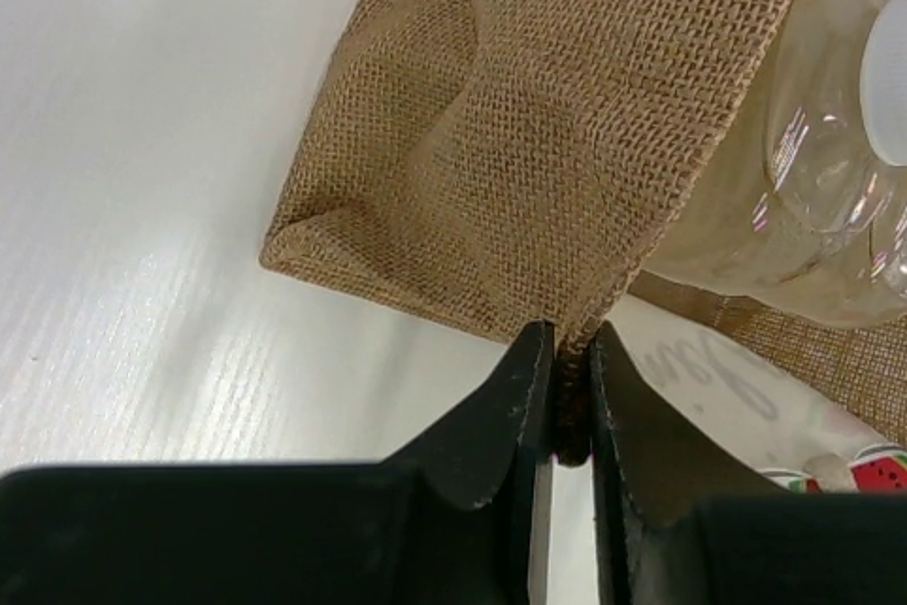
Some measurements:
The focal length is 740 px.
The approach-axis offset between the TCP and the canvas bag at (x=591, y=57) is 0.037 m.
For the fingers to line up with the canvas bag at (x=591, y=57), the hand should shift 0.004 m right.
